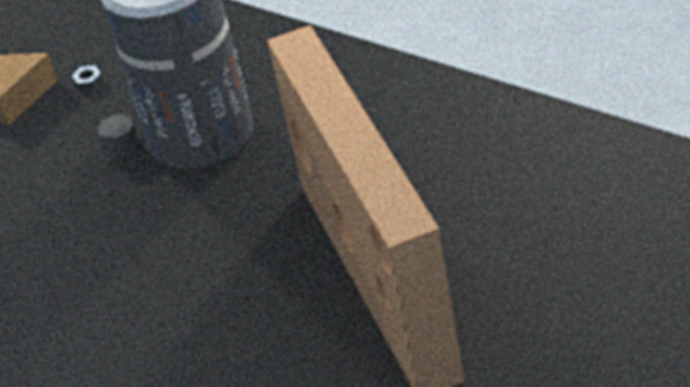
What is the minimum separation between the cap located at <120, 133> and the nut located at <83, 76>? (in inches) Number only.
2.2
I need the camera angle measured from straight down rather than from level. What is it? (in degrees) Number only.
48
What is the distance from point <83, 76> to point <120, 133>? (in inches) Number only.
3.5
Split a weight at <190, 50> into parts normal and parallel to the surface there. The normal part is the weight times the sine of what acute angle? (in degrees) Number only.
0
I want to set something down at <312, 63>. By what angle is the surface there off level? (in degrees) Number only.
0
